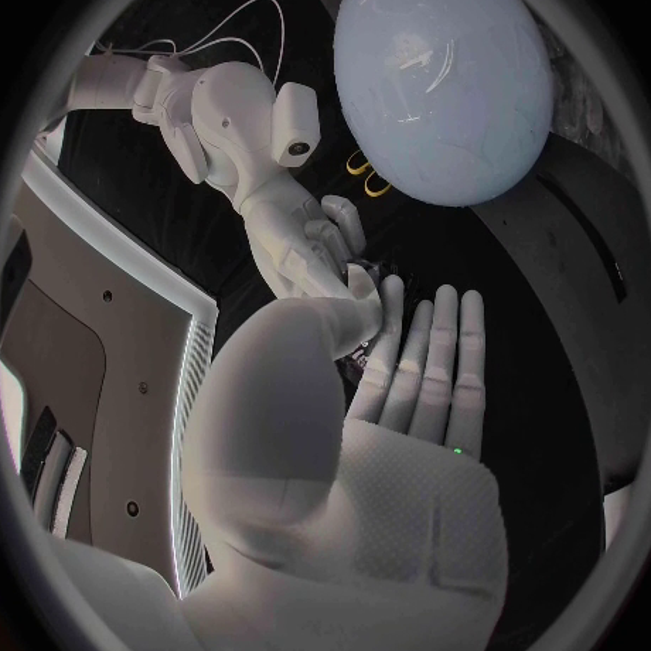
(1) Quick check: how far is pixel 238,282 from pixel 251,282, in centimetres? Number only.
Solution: 19
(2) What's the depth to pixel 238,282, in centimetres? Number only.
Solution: 142
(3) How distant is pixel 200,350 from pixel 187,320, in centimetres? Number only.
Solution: 22
